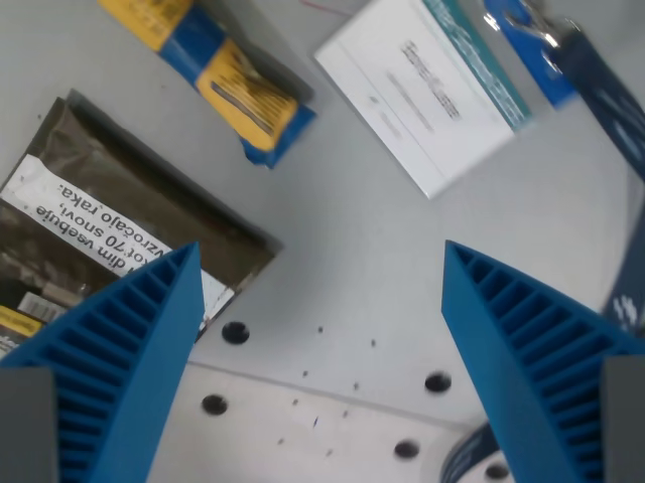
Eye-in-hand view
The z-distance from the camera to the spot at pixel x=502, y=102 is 32.9 cm.
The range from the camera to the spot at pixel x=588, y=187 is 35.1 cm.
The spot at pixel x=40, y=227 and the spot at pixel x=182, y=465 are 19.7 cm apart.
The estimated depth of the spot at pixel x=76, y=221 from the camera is 35.2 cm.
